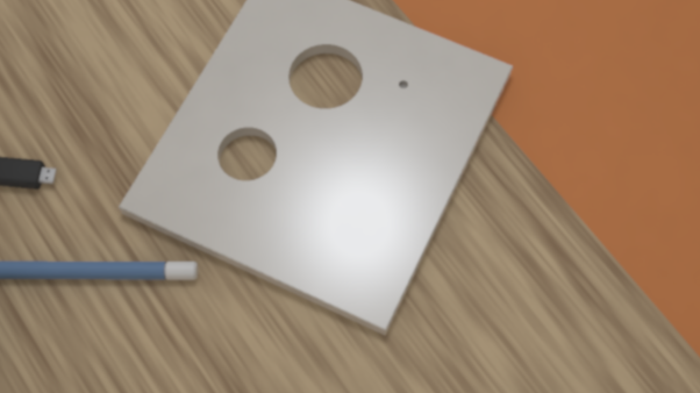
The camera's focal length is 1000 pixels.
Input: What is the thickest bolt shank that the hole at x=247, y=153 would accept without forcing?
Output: about 2.9 cm
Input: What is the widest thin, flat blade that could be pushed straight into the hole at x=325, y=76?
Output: about 3.7 cm
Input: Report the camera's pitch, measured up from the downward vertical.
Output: about 23 degrees
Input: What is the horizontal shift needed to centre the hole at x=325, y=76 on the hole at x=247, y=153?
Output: about 5.7 cm
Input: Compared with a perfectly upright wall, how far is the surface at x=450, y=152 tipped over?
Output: about 90 degrees
